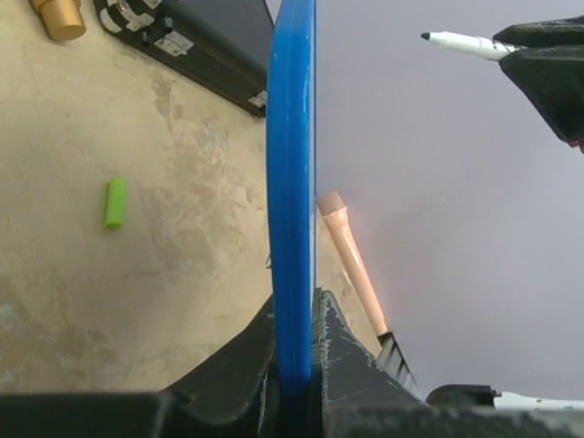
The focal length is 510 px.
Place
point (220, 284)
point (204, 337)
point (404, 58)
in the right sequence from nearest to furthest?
point (204, 337) < point (220, 284) < point (404, 58)

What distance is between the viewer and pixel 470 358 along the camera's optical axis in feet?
2.483

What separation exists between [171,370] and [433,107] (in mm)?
543

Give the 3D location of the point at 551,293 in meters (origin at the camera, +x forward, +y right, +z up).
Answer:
(0.704, 0.375, -0.107)

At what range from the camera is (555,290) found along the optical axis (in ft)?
2.301

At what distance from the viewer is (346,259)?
2.518 ft

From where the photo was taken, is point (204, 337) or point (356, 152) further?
point (356, 152)

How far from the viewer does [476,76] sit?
705 mm

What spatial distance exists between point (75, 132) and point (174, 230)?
0.106m

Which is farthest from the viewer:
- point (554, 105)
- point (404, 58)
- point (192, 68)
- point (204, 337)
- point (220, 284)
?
point (404, 58)

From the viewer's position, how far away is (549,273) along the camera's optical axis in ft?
2.302

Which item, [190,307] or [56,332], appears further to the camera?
[190,307]

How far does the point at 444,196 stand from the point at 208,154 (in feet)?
1.243

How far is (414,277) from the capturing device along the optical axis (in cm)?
77.2

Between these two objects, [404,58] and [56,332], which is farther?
[404,58]

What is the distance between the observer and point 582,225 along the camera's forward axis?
2.225 feet

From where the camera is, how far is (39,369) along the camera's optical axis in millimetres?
274

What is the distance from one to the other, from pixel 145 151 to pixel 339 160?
40.8 centimetres

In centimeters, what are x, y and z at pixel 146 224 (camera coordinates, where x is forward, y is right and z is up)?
(39.8, -11.0, -0.4)

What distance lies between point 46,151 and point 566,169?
2.090 feet

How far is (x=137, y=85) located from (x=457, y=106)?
457mm

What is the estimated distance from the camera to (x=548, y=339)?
71.3 cm

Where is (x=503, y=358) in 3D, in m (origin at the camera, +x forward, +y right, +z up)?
(0.740, 0.318, -0.210)
